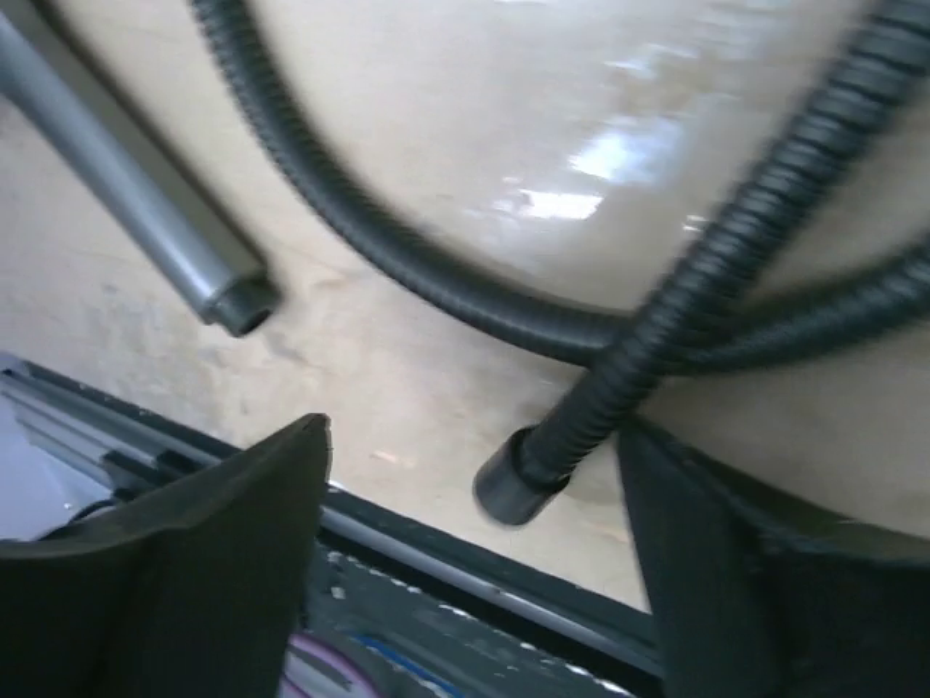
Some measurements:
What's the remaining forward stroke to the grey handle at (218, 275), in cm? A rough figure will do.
7cm

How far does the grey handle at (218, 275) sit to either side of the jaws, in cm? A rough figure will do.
left 9cm

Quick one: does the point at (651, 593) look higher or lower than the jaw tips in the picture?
lower

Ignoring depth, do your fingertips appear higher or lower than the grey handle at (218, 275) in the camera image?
lower

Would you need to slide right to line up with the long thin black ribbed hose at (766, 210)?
yes

